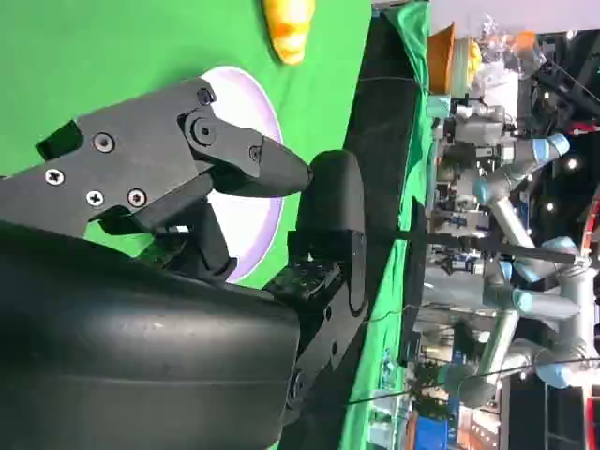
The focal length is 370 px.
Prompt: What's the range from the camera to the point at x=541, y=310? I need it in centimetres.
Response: About 123.6 centimetres

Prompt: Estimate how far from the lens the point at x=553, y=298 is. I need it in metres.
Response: About 1.234 metres

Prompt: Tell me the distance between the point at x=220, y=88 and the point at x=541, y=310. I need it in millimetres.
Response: About 1332 millimetres

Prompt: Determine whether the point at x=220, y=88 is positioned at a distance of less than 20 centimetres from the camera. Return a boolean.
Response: False

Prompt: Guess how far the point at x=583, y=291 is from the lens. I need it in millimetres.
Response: About 1204 millimetres

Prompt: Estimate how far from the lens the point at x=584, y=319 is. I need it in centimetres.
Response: About 120.8 centimetres

